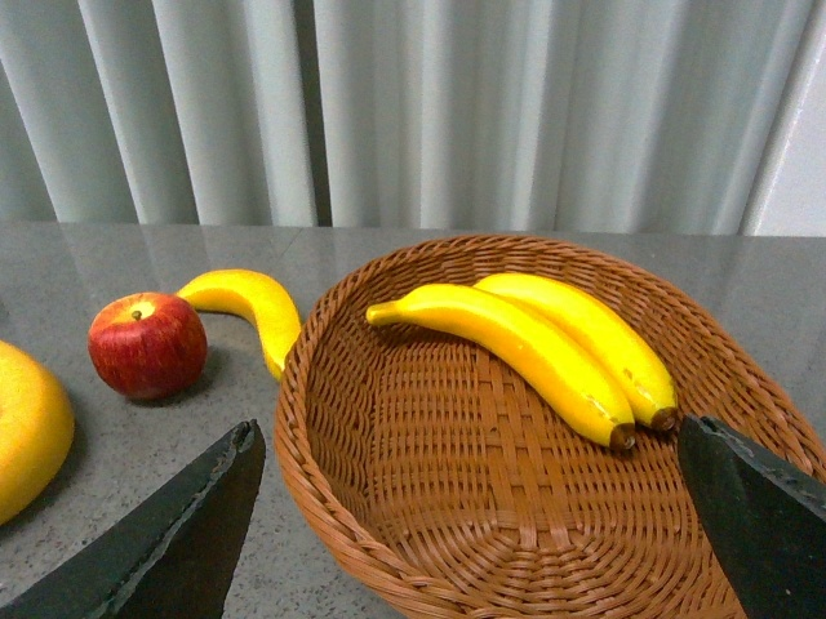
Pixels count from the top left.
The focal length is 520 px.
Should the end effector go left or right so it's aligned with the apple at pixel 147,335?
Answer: It's left for the apple at pixel 147,335.
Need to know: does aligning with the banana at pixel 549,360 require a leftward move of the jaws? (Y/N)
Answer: N
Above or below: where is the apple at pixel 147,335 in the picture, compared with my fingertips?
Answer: In the picture, the apple at pixel 147,335 is above the fingertips.
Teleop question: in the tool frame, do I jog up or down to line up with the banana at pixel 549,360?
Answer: Move down.
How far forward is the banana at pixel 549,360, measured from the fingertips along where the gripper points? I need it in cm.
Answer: 18.9 centimeters from the fingertips.
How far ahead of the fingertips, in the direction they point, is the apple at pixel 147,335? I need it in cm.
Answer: Still 19.8 centimeters.
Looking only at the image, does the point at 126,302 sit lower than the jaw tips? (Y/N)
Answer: N.
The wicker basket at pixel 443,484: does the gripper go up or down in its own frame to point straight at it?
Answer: Move the gripper down.
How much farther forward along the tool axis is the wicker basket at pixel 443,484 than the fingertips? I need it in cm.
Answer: 11.8 centimeters from the fingertips.
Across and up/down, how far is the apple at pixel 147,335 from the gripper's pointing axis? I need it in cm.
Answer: The gripper should go 17.7 centimeters to the left and 10.4 centimeters down.
